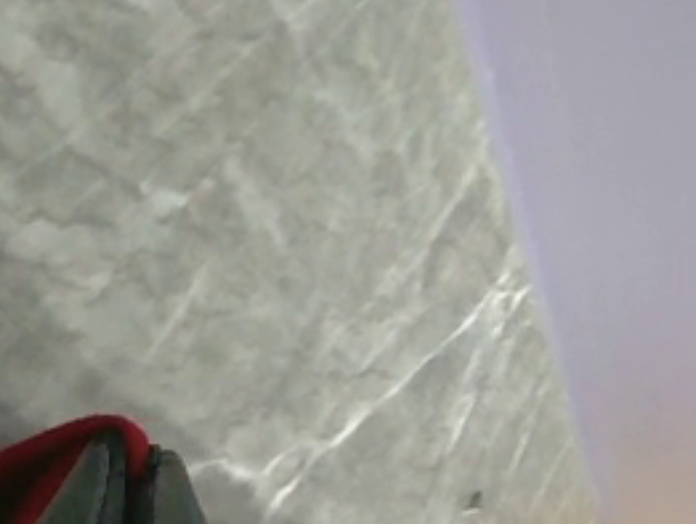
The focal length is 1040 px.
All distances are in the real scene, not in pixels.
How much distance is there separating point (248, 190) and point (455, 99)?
4.61 inches

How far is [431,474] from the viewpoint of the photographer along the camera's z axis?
43.0 cm

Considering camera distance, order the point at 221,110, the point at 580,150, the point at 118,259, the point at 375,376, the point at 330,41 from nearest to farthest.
the point at 118,259
the point at 221,110
the point at 330,41
the point at 375,376
the point at 580,150

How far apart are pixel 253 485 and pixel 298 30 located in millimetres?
129

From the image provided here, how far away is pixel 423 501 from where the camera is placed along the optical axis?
1.413ft

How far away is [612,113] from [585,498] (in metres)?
0.400

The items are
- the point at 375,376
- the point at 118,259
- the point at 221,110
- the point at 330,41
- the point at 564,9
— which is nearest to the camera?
the point at 118,259

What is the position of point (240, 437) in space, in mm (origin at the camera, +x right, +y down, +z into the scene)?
(-30, 49, 286)

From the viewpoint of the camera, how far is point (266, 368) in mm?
290

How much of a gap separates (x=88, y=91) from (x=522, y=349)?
0.326 metres

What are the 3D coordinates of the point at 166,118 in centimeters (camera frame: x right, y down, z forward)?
(-4.0, -3.1, 22.5)

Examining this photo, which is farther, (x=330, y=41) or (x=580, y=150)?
(x=580, y=150)

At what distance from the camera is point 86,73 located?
0.200 metres

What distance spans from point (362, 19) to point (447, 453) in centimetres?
21.4

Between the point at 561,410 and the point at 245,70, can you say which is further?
the point at 561,410

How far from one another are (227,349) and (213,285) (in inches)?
0.82

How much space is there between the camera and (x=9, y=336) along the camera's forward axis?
197 millimetres

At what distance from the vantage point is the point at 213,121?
9.49 inches

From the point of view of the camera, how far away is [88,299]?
0.216 m

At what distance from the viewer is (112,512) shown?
0.112 meters

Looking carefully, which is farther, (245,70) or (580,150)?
(580,150)

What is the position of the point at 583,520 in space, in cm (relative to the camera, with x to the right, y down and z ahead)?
(15.5, 17.3, 71.4)

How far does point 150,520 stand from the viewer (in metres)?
0.108
